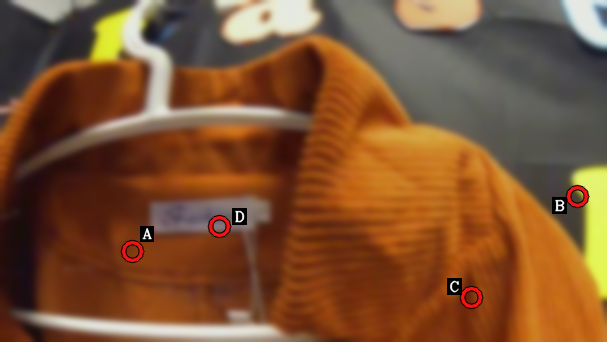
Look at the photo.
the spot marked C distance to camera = 109 mm
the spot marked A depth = 159 mm
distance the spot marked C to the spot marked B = 628 mm
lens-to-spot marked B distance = 548 mm
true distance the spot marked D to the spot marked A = 48 mm
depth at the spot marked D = 156 mm
